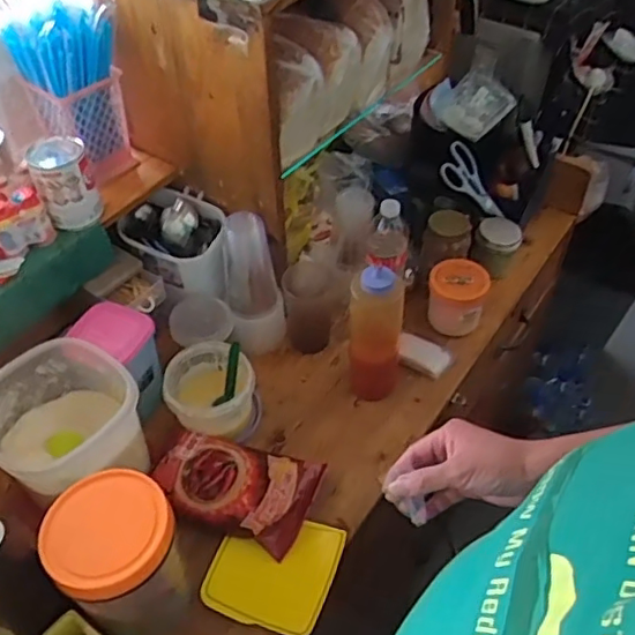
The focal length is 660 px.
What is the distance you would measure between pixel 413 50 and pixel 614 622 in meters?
0.91

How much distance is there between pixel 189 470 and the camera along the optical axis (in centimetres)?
82.2

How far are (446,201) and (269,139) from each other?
35.7cm

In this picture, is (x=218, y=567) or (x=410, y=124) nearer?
(x=218, y=567)

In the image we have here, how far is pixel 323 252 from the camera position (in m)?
1.09

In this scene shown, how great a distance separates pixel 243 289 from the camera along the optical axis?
96.1cm

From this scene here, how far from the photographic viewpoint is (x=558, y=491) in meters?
0.39

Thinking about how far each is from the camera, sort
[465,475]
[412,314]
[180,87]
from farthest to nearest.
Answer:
[412,314]
[180,87]
[465,475]

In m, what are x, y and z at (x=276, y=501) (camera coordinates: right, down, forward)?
(-0.050, 0.226, 0.806)

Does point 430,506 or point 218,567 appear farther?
point 218,567

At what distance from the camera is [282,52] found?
0.81 meters

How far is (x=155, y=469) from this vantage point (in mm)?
835

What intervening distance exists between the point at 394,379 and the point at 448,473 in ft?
1.33

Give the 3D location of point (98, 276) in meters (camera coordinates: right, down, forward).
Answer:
(-0.306, -0.057, 0.918)

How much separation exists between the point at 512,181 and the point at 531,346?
0.63 metres

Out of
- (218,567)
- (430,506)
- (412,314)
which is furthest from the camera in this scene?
(412,314)

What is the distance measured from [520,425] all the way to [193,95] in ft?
3.87

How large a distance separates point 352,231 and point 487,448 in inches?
21.02

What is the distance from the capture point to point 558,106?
1.17m

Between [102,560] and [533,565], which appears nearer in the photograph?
[533,565]

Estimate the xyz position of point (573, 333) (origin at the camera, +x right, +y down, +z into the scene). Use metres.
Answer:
(0.637, 0.039, 1.635)

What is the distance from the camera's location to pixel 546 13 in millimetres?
1195

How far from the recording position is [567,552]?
338 millimetres
